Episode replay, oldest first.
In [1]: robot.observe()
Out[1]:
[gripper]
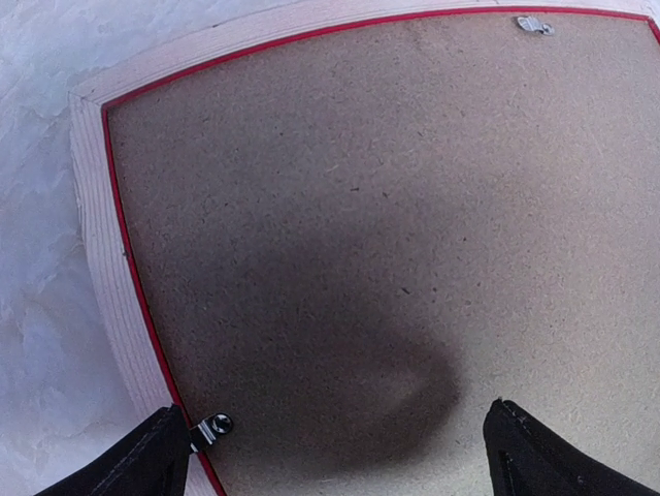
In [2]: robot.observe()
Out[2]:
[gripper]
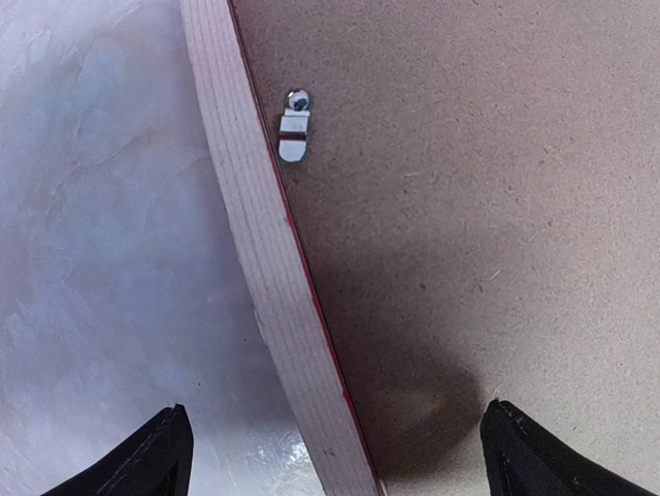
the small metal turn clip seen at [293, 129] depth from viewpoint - 10 cm
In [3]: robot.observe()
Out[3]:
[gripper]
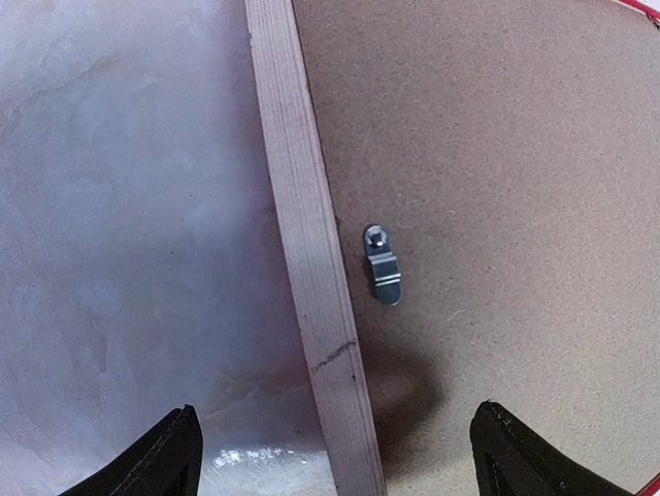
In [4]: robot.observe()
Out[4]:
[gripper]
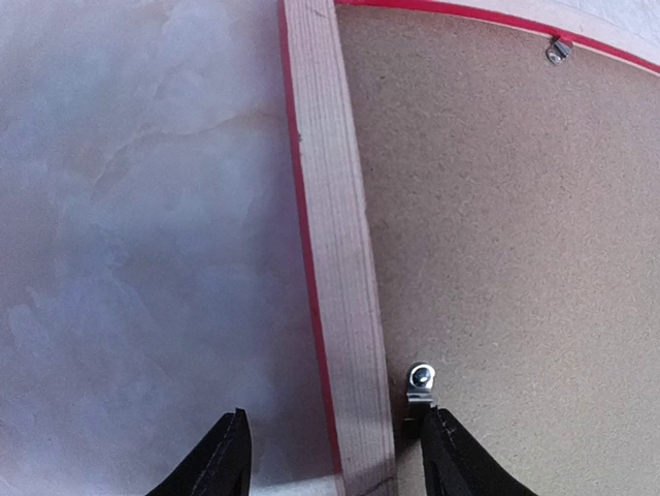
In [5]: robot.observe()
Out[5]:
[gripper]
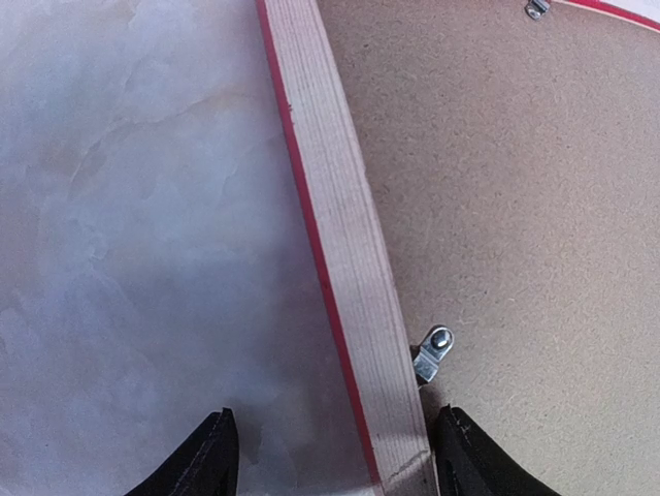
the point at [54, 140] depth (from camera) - 9 cm
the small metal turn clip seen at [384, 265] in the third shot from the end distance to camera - 11 cm
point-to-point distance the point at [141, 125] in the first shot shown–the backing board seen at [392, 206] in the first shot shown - 9 cm
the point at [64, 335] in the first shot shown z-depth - 12 cm
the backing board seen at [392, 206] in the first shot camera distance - 12 cm
